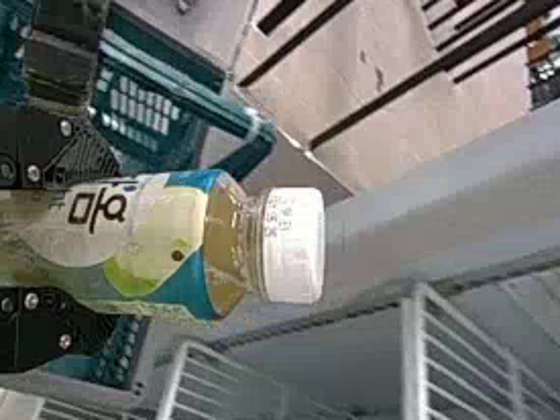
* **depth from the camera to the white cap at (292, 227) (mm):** 142
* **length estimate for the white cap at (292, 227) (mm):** 38
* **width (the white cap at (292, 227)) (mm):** 20
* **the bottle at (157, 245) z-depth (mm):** 137
